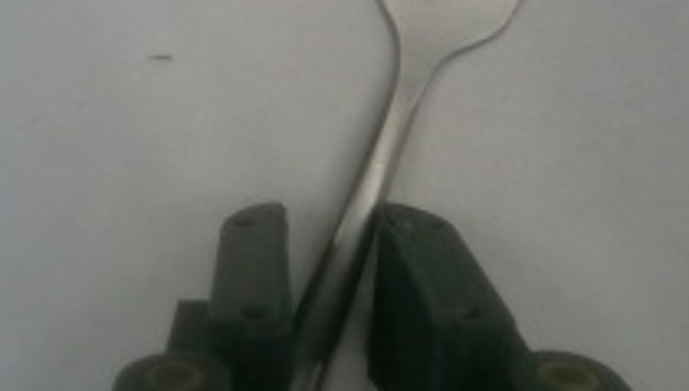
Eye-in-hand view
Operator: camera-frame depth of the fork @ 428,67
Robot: 11.4 centimetres
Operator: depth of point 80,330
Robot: 10.8 centimetres
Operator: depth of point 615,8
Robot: 11.7 centimetres
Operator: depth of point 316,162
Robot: 11.2 centimetres
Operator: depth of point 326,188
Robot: 11.2 centimetres
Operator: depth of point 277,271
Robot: 7.8 centimetres
